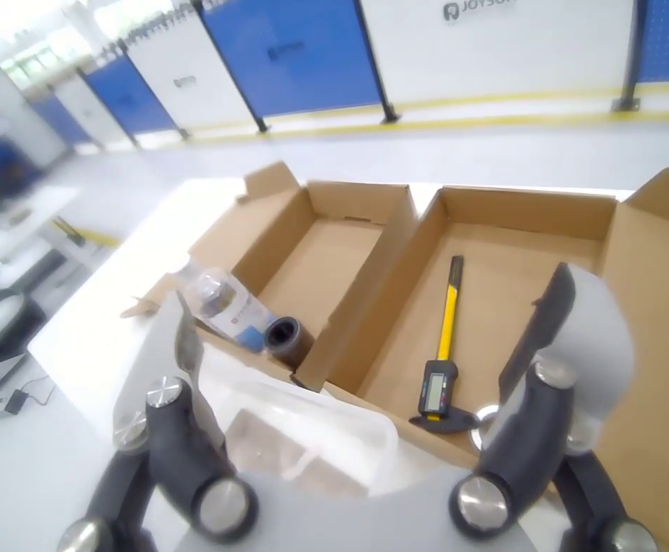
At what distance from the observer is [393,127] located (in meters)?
2.468

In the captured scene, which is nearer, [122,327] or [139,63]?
[122,327]

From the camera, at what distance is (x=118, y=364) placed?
2.023ft

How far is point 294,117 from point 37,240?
8.961 feet

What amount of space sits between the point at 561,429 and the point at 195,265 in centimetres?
38.3

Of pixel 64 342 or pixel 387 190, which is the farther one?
pixel 64 342

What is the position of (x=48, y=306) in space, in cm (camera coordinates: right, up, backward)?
(-217.8, -23.0, -264.4)

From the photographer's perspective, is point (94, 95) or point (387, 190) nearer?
point (387, 190)

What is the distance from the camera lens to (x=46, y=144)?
16.579 ft

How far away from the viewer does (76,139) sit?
538.2 cm

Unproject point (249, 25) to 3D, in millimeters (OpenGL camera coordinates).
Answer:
(-683, 1965, -2660)

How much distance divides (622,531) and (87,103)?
20.303 feet

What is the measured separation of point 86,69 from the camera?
4150 millimetres

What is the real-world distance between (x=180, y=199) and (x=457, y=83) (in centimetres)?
205.8

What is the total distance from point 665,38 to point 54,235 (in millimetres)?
3835

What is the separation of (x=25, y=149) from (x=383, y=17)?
5.406 m

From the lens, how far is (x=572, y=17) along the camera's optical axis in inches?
62.32

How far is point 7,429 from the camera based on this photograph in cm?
184.6

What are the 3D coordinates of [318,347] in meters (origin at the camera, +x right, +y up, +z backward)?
(-0.022, -0.083, -0.394)

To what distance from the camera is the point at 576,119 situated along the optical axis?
1.781m

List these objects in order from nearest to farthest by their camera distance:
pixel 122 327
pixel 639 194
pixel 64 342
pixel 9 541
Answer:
pixel 639 194 < pixel 122 327 < pixel 64 342 < pixel 9 541

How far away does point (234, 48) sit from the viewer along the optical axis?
290.9 centimetres

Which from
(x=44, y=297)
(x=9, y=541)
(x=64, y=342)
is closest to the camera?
(x=64, y=342)
